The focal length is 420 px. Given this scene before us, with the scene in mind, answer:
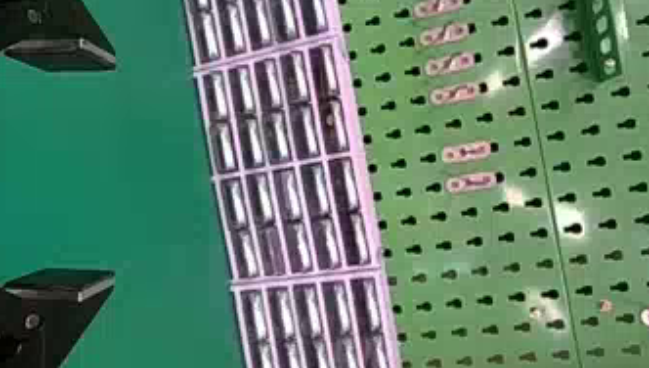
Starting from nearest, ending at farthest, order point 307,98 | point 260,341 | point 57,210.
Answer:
1. point 57,210
2. point 307,98
3. point 260,341

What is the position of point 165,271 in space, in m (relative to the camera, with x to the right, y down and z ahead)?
(-0.188, 0.102, 0.487)

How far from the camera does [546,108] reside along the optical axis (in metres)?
0.690

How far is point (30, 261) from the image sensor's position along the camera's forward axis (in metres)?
0.318

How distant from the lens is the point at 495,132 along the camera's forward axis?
2.313 feet

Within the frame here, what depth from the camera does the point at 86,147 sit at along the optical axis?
386 millimetres

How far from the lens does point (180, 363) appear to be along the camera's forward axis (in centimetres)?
50.0

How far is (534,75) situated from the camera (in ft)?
2.255

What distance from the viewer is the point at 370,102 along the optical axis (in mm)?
737

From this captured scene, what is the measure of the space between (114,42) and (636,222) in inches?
30.75

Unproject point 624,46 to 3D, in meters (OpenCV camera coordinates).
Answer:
(0.411, -0.190, 0.595)

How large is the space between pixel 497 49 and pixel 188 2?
49.6 centimetres

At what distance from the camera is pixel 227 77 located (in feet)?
2.027

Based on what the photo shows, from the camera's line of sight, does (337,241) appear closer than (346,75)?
Yes

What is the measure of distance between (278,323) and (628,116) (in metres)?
0.619

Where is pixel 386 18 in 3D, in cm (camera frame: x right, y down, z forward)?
(10.5, -28.4, 72.4)

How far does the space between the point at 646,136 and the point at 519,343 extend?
38.0cm

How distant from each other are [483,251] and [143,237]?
21.08 inches

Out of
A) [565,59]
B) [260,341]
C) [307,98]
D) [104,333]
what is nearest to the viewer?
[104,333]

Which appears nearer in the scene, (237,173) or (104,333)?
(104,333)

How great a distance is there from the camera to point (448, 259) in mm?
731

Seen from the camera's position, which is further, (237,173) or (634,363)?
(634,363)

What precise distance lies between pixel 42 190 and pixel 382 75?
1.816 ft
